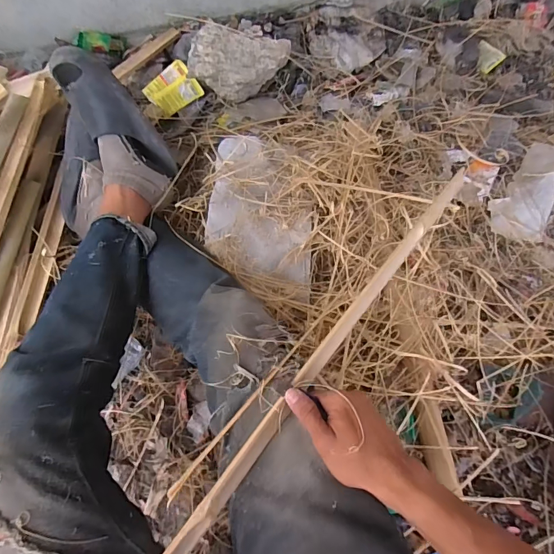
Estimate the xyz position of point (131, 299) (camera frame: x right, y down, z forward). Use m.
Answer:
(-0.220, 0.034, 0.598)

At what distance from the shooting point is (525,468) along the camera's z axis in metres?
0.672

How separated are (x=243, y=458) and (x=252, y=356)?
114 mm

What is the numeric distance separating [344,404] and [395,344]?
0.275 m

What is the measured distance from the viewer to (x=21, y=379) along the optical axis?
450 mm

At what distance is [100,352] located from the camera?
518mm

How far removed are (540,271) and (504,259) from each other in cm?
7.5

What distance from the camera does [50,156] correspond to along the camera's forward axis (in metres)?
0.792

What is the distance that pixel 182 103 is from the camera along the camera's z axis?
0.981 m

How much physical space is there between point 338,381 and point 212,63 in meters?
0.755

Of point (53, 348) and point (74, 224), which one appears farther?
point (74, 224)

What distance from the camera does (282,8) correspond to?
1063 millimetres

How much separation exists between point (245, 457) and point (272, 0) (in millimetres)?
1112

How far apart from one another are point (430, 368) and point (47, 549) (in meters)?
0.556

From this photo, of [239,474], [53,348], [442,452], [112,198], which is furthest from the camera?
[112,198]

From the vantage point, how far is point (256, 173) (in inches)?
30.52

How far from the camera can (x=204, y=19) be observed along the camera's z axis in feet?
3.294

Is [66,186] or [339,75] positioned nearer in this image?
[66,186]

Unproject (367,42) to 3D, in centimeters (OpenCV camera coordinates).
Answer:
(24.0, -61.9, 106.1)

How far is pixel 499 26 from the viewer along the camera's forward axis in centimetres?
109.7

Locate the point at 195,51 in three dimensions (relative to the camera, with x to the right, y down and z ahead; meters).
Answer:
(-0.188, -0.519, 0.918)

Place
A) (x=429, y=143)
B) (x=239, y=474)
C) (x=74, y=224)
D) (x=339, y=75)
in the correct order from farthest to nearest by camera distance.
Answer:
(x=339, y=75)
(x=429, y=143)
(x=74, y=224)
(x=239, y=474)

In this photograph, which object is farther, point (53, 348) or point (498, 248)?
point (498, 248)
